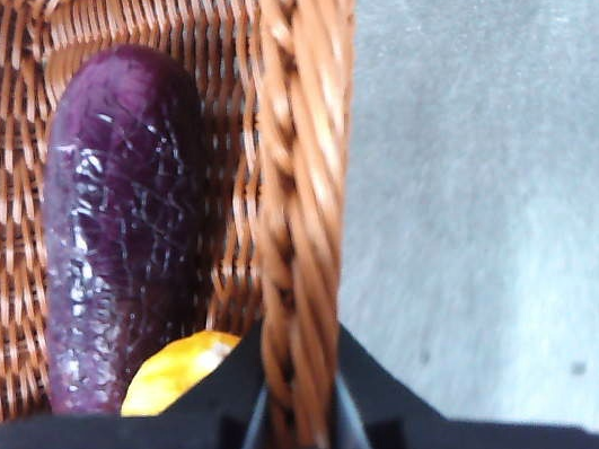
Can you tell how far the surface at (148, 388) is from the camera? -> 14.3 cm.
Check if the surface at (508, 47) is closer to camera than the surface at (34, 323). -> Yes.
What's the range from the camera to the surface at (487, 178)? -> 19.1 cm.
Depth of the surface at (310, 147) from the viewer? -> 9.0 cm.
